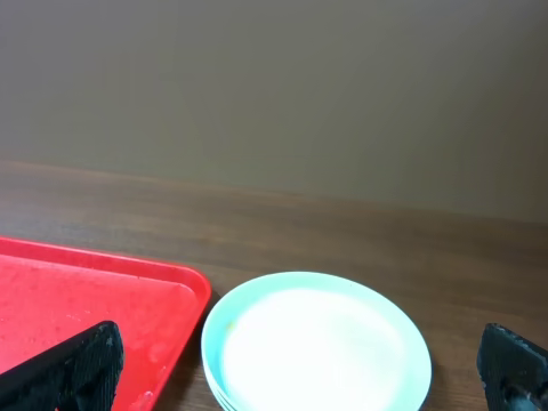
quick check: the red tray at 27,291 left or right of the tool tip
Looks like left.
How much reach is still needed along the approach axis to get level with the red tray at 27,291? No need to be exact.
Around 0.21 m to go.
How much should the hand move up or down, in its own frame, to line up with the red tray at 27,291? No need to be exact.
Go 0.15 m down.
